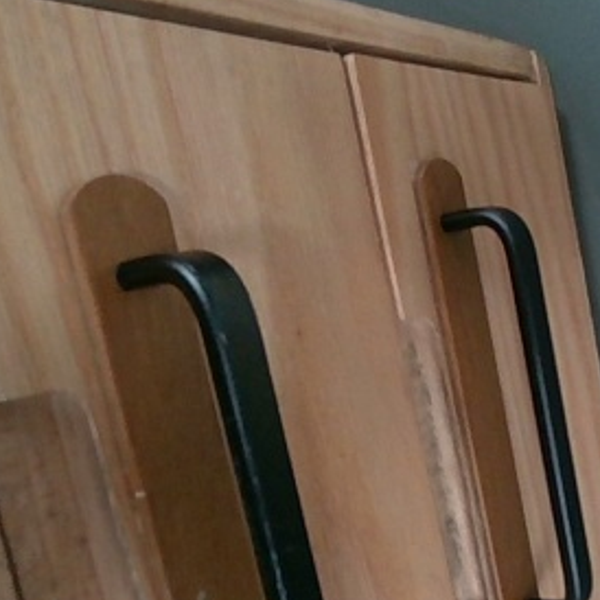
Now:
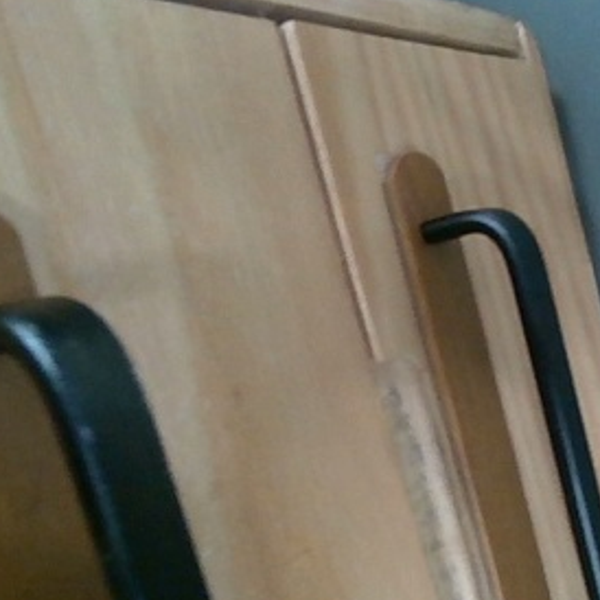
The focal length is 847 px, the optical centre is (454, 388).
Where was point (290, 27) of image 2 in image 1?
[350, 58]
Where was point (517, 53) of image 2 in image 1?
[530, 77]
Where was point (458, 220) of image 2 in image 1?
[470, 214]
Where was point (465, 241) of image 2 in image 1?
[474, 232]
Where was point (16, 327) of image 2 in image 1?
[179, 267]
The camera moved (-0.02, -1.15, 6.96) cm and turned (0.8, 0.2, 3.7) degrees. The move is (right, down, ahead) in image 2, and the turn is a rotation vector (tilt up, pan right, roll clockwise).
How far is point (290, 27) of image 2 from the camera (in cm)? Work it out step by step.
Match in image 1: (350, 58)
Lens distortion: small
With the camera's turn undone = (350, 58) rotated by (-0.8, -0.2, -3.7) degrees = (327, 79)
Shift in y = 79 − 27 = 52 px
Pixels from centre = 79 − 388 = -309 px
Depth = (focal length × move down − pixels from centre × move ahead) / shift = (847 × (-1.15) − (-309) × 6.96) / 52 = (-974.05 − (-2150.64)) / 52 = 1176.59 / 52 = 22.6 cm
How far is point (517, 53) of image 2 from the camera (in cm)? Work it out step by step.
Match in image 1: (530, 77)
Lens distortion: small
With the camera's turn undone = (530, 77) rotated by (-0.8, -0.2, -3.7) degrees = (507, 86)
Shift in y = 86 − 53 = 33 px
Pixels from centre = 86 − 388 = -302 px
Depth = (focal length × move down − pixels from centre × move ahead) / shift = (847 × (-1.15) − (-302) × 6.96) / 33 = (-974.05 − (-2101.92)) / 33 = 1127.87 / 33 = 34.2 cm
